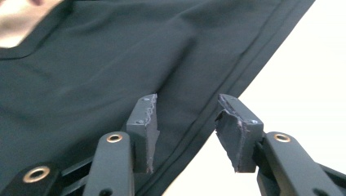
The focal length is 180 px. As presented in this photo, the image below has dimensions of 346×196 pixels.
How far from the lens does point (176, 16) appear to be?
0.205m

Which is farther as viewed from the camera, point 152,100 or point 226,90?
point 226,90

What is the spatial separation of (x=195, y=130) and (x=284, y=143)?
0.303ft

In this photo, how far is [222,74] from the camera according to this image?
0.173 m

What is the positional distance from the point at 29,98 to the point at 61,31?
0.097m

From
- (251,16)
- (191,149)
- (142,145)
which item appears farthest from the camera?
(251,16)

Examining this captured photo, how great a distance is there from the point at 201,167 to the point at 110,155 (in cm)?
10.2

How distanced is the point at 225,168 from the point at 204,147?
0.023 m

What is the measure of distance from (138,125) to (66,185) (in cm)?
3.2

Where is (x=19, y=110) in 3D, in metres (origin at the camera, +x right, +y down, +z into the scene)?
(-0.153, 0.012, 0.175)

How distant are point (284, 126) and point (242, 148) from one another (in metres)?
0.100

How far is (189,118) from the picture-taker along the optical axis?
6.30 inches

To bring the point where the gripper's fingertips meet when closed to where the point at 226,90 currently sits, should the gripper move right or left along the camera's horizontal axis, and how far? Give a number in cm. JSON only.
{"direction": "right", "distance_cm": 4.3}

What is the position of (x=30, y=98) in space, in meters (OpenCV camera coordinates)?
(-0.147, 0.000, 0.182)

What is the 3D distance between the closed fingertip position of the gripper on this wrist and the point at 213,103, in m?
0.060

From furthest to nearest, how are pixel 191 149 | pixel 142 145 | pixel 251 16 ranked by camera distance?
pixel 251 16 > pixel 191 149 > pixel 142 145

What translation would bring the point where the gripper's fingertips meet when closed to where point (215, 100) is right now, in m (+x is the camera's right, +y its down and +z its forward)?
(0.031, -0.006, 0.053)

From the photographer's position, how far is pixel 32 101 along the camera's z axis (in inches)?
7.06

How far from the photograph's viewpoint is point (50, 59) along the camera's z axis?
208 millimetres

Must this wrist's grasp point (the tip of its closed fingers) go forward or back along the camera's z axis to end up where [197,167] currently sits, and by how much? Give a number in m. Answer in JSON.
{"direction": "forward", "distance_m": 0.031}

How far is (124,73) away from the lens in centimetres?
18.4

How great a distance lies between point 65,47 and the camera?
0.215 meters

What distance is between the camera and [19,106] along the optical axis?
0.581ft

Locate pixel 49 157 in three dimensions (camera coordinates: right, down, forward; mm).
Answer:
(-101, 48, 145)

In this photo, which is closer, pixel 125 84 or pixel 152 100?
pixel 152 100

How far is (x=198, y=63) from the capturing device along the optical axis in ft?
0.594
